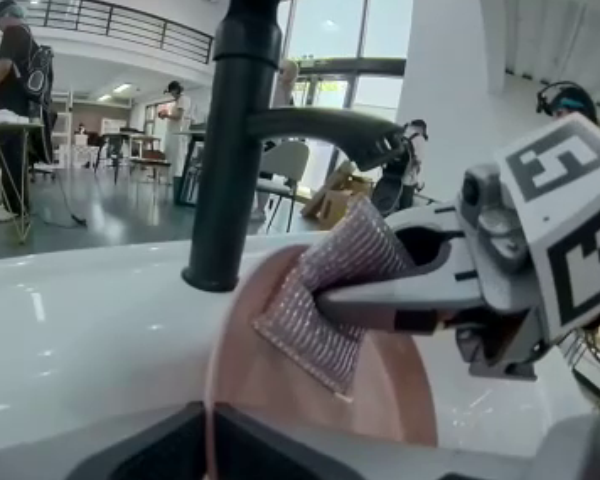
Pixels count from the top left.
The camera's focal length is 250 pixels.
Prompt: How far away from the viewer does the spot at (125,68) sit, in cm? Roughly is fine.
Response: roughly 405 cm

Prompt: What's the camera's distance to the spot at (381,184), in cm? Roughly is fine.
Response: roughly 312 cm

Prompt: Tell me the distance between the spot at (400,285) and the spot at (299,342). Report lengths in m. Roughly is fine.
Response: roughly 0.07 m

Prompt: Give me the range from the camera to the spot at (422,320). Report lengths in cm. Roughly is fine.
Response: roughly 14 cm

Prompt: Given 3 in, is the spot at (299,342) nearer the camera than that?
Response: no

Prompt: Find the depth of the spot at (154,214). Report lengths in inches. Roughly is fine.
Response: roughly 77 in

